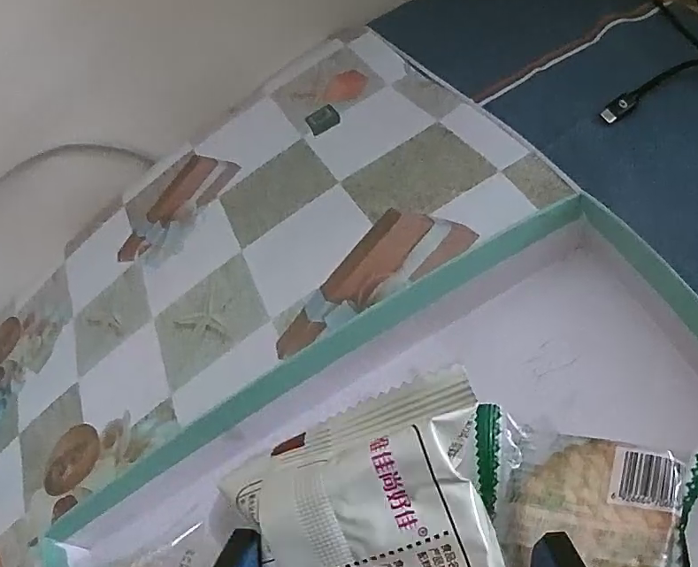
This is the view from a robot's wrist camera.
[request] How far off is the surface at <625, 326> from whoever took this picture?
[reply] 190 millimetres.
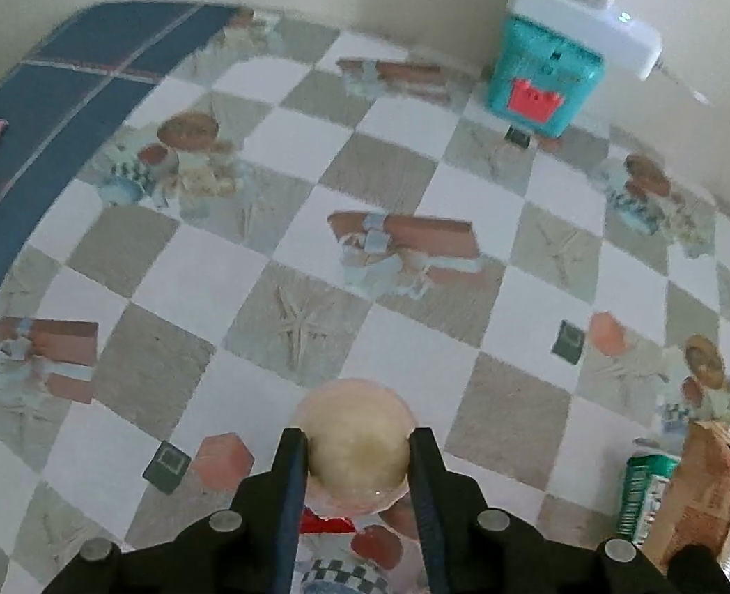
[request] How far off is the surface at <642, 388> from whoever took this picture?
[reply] 236 millimetres.
